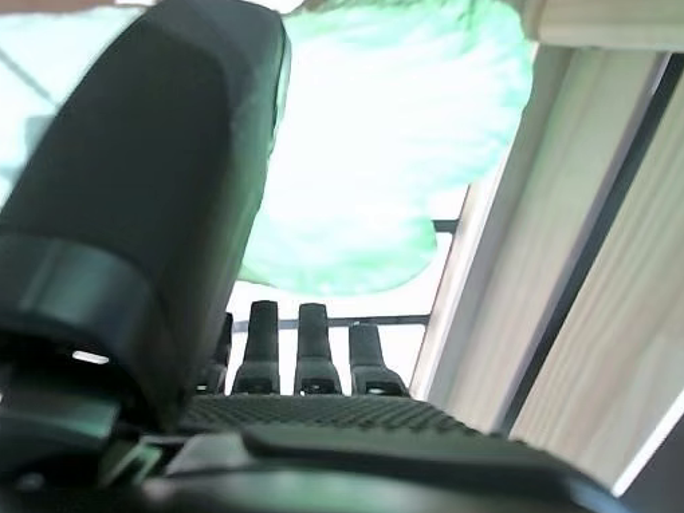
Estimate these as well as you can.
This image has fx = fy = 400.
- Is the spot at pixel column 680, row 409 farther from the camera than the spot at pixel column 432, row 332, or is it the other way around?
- the spot at pixel column 432, row 332
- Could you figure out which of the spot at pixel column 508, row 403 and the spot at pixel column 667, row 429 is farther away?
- the spot at pixel column 508, row 403
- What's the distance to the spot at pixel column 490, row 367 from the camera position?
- 28.9 cm
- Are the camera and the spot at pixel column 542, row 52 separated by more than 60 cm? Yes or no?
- no
